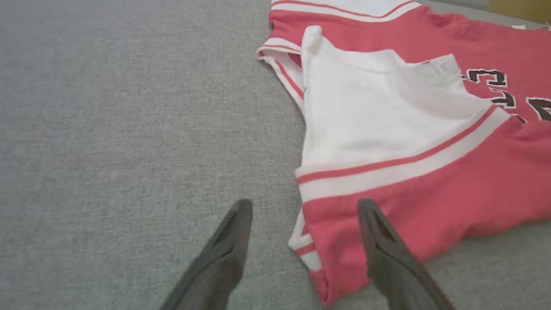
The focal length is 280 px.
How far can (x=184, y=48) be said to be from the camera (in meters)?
0.21

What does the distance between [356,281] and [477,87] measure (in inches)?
7.68

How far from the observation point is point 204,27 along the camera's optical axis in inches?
9.25

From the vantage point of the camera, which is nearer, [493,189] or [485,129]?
[493,189]

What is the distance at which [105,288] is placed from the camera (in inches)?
4.29

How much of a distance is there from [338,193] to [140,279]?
0.309 feet

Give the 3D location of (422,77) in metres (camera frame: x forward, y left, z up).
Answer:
(0.188, -0.102, 0.055)

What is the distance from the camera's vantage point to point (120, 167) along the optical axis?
0.467 ft

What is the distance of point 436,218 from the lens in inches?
5.32

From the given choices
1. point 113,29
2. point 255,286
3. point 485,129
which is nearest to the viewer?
point 255,286

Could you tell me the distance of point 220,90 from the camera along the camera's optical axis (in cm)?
18.5

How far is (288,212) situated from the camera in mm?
136

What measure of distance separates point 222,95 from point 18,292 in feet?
0.44

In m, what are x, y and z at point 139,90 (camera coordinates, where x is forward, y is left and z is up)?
(0.178, 0.081, 0.038)

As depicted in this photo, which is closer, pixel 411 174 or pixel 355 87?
pixel 411 174

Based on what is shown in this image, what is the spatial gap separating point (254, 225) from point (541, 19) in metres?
0.84

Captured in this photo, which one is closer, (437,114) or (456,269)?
(456,269)

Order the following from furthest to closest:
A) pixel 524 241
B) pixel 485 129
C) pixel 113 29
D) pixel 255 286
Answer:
pixel 113 29 → pixel 485 129 → pixel 524 241 → pixel 255 286

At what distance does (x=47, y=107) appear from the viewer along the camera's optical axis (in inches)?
6.44

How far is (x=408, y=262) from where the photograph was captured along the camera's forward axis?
0.07 metres

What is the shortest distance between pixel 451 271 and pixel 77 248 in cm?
17.4

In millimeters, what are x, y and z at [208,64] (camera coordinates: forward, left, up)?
(201, 45, 62)

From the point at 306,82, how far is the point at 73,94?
0.14 m
